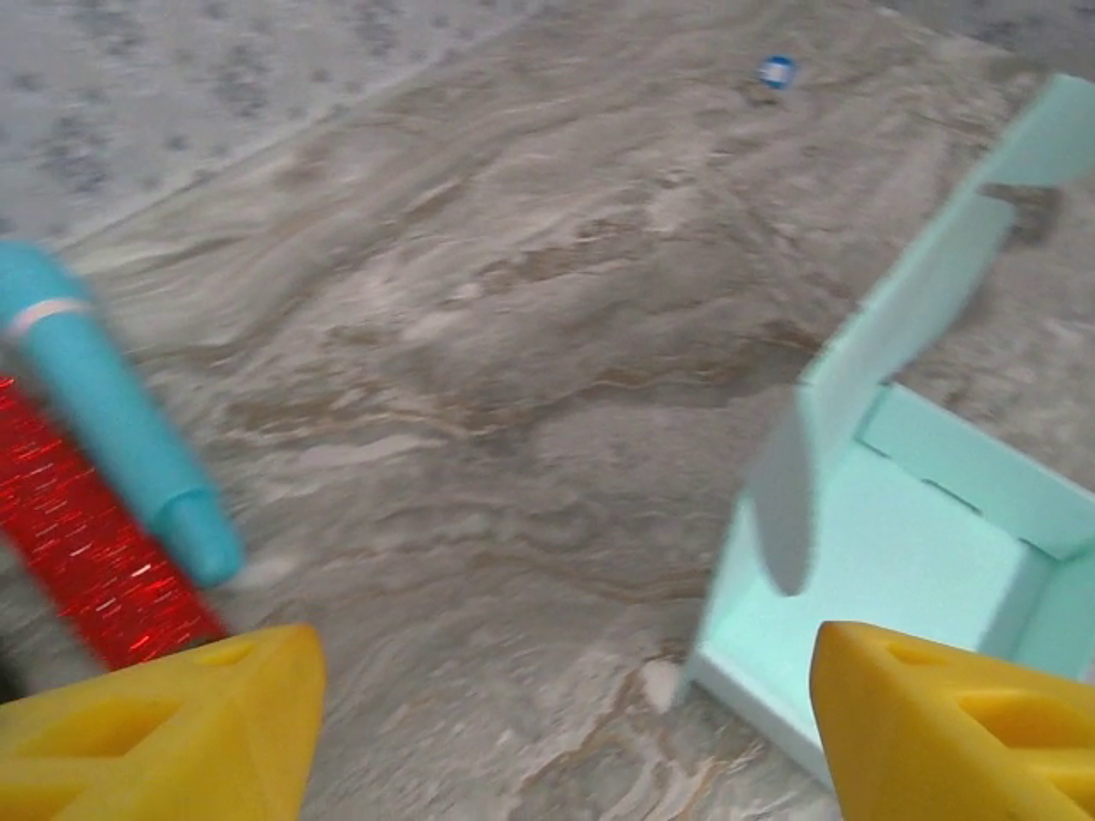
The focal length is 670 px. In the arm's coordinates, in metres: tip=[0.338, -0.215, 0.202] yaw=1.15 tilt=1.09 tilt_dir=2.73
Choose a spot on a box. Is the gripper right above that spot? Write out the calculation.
Box: pixel (924, 548)
Going straight down, the gripper lands at: (569, 818)
Gap right in the picture ≈ 0.158 m
Gap up in the picture ≈ 0.104 m
Picture right, in the arm's axes = (cos(yaw), sin(yaw)) = (cos(1.15), sin(1.15)) = (0.408, 0.913)
Picture up, in the arm's axes = (-sin(yaw), cos(yaw)) = (-0.913, 0.408)
Move = gap right × picture right + gap up × picture up = 0.158 × (0.408, 0.913) + 0.104 × (-0.913, 0.408) = (-0.030, 0.187) m
New position = tip + move = (0.338, -0.215) + (-0.030, 0.187) = (0.308, -0.028) m
Length of the move = √((-0.030)² + 0.187²) = 0.189 m
Lined up (within 0.02 m)? 0.189 ≥ 0.02, so no
